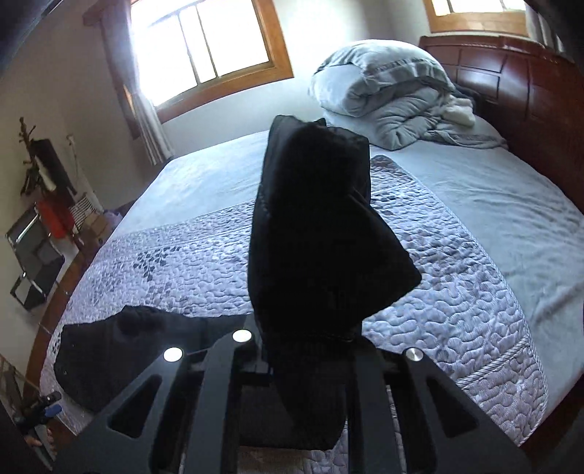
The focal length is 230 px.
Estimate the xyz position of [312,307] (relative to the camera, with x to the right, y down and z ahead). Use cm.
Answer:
(0.7, 2.3, 7.4)

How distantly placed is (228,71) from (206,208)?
65.15 inches

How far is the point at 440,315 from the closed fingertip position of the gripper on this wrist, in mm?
266

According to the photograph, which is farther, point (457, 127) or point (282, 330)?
point (457, 127)

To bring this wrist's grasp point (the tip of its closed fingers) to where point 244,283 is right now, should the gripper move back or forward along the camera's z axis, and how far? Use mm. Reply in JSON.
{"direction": "forward", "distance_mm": 298}

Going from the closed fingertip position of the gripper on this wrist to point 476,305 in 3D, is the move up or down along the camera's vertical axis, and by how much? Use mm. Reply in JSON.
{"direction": "down", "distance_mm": 64}

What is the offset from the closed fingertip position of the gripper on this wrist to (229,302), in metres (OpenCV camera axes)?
(-0.120, 0.080, 0.270)

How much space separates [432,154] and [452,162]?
0.089 metres

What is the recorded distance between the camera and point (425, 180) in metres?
0.542

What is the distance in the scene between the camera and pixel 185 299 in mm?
427

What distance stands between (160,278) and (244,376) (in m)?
0.550

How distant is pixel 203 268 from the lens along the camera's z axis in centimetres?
49.8

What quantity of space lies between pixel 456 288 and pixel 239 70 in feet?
7.162

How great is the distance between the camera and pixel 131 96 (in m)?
1.321

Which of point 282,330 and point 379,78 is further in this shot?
point 379,78

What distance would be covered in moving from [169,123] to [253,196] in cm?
172.7

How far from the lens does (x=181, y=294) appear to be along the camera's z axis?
442 millimetres

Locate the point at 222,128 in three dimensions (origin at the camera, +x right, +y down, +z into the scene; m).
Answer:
(-0.650, -1.028, 1.818)

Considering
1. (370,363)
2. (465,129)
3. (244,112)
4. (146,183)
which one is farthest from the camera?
(146,183)

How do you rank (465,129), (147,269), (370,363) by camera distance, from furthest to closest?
(465,129), (147,269), (370,363)

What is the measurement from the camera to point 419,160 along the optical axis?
0.634 metres

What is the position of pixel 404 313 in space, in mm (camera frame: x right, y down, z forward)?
(165, 109, 291)

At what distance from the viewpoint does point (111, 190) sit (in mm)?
2034

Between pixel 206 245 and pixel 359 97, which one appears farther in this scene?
pixel 359 97

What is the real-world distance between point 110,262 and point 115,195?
7.219ft

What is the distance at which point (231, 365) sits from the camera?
6.3cm

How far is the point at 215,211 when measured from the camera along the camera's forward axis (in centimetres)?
72.4
